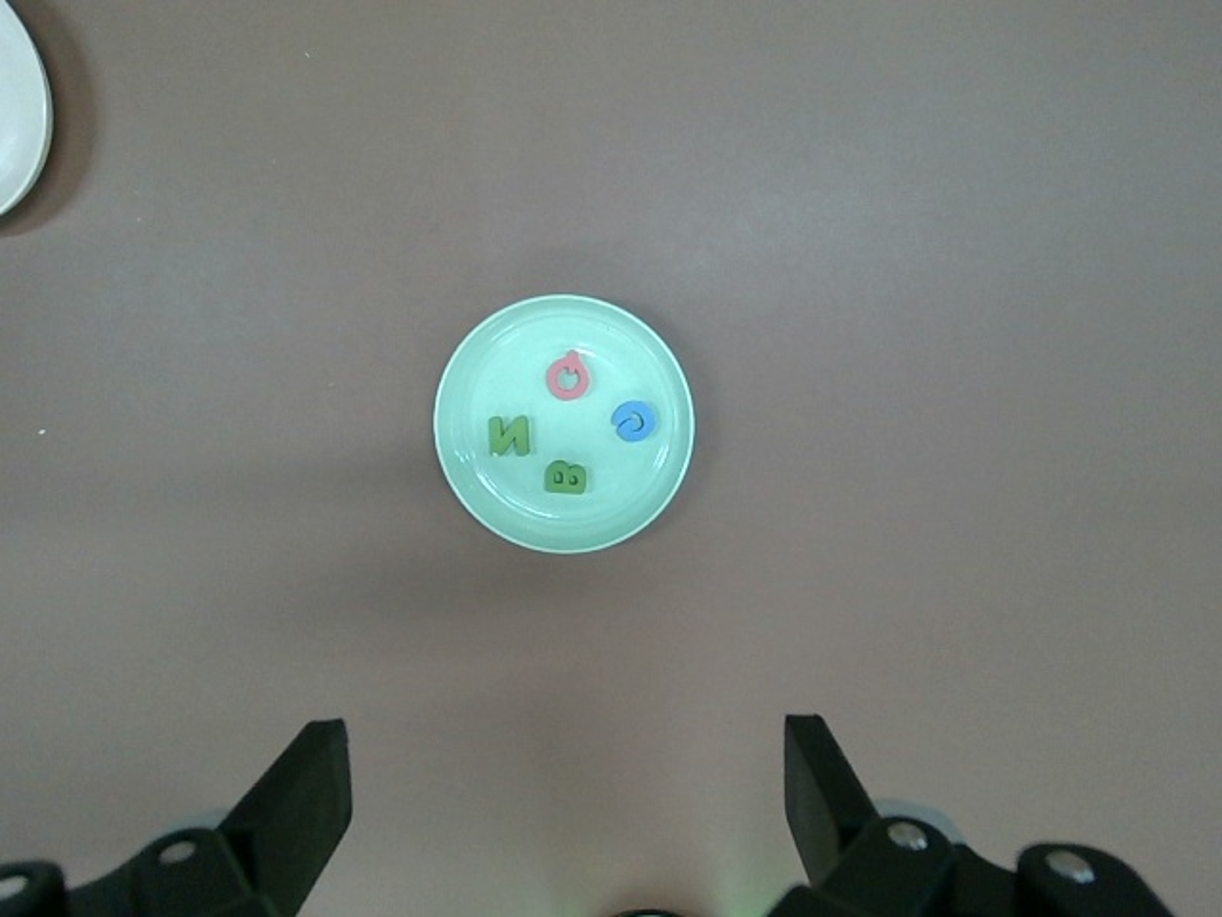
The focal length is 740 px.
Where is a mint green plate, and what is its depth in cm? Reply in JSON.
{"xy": [562, 419], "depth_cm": 58.1}
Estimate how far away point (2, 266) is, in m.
0.582
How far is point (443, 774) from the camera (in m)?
0.645
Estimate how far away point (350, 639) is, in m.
0.626
